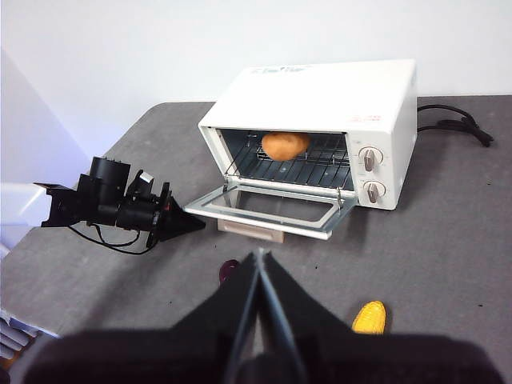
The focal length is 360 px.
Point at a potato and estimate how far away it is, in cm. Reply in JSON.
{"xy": [286, 144], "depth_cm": 65.6}
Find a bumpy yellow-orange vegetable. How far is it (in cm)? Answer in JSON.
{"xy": [370, 318], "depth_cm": 50.8}
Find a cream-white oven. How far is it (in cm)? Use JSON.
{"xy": [320, 89], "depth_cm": 64.7}
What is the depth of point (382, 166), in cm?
57.4
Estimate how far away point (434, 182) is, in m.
0.690
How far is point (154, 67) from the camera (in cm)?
113.1
